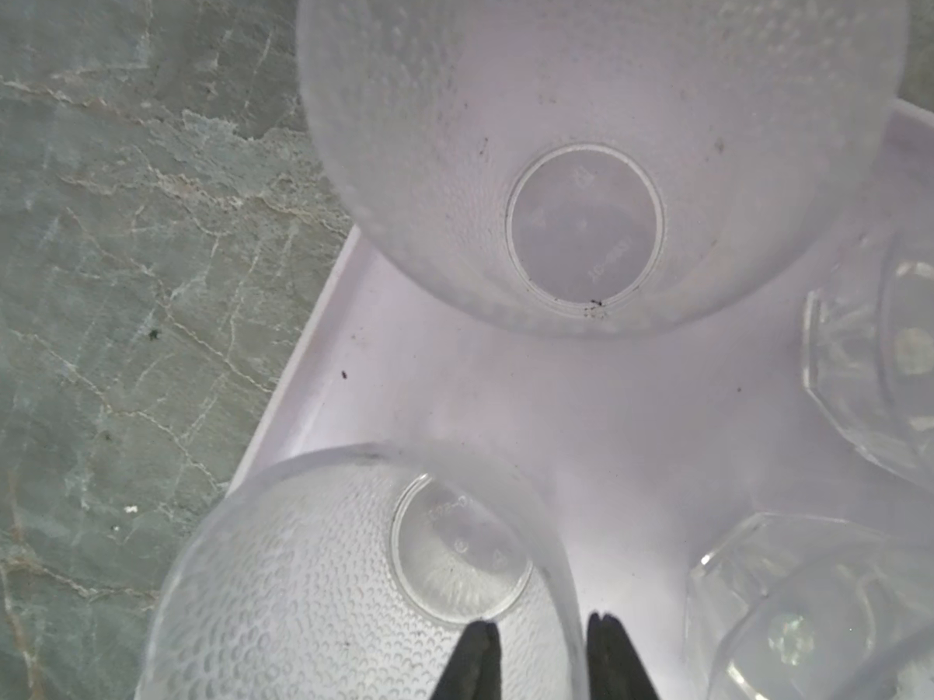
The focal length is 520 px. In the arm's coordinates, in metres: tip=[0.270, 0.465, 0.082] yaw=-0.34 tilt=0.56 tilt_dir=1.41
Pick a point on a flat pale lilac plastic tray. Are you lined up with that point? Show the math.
Flat pale lilac plastic tray: at (538, 408)
Where the gripper would land: (558, 539)
Error right in the image ≈ -0.006 m
Error up in the image ≈ 0.037 m
Image right, in the arm's axes = (cos(yaw), sin(yaw)) = (cos(-0.34), sin(-0.34)) = (0.943, -0.333)
Image up, in the arm's axes = (-sin(yaw), cos(yaw)) = (0.333, 0.943)
Move = error right × image right + error up × image up = -0.006 × (0.943, -0.333) + 0.037 × (0.333, 0.943) = (0.007, 0.037) m
Goal = tip + move = (0.270, 0.465) + (0.007, 0.037) = (0.277, 0.502) m
Distance to move = √(0.007² + 0.037²) = 0.038 m
Lined up (within 0.02 m)? 0.038 ≥ 0.02, so no
